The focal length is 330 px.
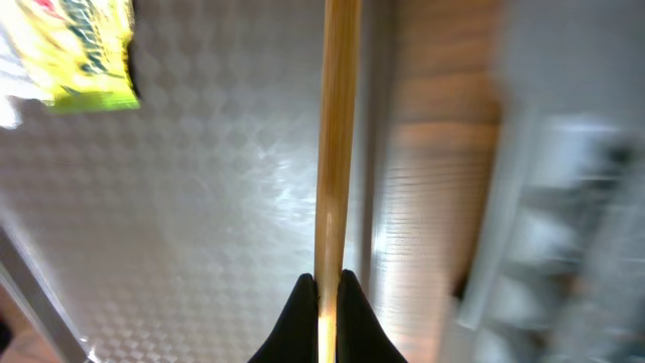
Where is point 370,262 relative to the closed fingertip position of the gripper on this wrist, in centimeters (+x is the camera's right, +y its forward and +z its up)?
(3.7, 14.5, -2.6)

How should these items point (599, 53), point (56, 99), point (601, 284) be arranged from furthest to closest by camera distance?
point (601, 284)
point (56, 99)
point (599, 53)

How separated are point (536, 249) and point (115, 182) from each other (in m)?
0.288

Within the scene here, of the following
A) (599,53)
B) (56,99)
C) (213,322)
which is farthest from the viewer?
(213,322)

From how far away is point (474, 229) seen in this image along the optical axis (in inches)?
8.56

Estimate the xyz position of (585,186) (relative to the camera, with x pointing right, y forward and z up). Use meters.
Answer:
(0.154, 0.187, -0.004)

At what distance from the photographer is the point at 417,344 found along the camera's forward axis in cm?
27.9

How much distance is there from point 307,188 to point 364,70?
8.1cm

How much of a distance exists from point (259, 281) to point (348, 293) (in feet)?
0.650

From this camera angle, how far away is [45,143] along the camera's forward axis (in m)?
0.217

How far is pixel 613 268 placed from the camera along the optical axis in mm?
208

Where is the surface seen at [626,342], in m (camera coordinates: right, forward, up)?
(0.224, 0.237, -0.118)

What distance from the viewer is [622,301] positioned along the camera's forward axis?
22.0 centimetres

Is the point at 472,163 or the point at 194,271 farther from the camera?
the point at 194,271

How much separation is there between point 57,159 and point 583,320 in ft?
1.271

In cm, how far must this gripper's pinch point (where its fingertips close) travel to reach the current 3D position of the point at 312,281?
1.4

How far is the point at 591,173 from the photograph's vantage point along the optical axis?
0.184 meters

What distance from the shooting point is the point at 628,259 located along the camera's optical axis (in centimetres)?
20.3

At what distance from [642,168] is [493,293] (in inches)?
4.56

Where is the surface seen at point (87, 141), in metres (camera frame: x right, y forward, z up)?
(-0.153, 0.214, 0.025)

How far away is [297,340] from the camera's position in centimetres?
5.9

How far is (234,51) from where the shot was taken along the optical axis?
17.7 cm

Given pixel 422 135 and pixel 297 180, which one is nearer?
pixel 422 135

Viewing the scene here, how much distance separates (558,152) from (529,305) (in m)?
0.117

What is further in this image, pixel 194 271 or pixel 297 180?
pixel 194 271

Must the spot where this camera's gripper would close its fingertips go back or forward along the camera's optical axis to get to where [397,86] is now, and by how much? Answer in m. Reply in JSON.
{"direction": "forward", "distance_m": 0.083}

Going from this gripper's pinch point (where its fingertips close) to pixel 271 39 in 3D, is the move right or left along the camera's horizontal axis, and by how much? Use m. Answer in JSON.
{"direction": "left", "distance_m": 0.025}
